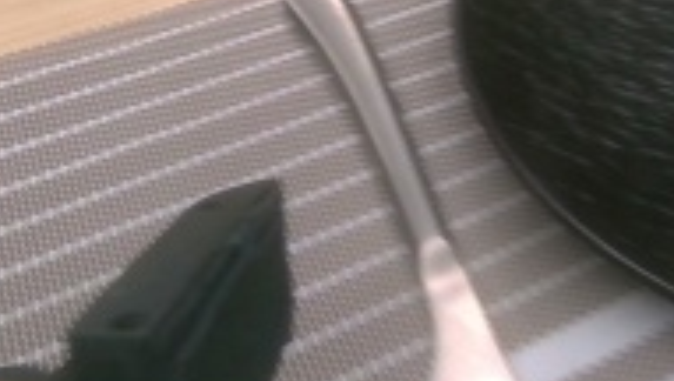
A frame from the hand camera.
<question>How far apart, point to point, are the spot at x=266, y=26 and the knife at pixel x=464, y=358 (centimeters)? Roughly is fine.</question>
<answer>Around 12 centimeters</answer>
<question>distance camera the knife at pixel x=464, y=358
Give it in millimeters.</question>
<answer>Around 178 millimeters</answer>
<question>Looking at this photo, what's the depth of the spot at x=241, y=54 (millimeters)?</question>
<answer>Around 241 millimeters</answer>
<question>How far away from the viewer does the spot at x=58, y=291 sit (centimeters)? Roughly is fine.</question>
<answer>Around 20 centimeters</answer>
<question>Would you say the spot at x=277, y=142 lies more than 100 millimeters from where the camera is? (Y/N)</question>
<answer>Y</answer>
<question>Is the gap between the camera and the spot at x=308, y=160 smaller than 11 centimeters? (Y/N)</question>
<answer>N</answer>
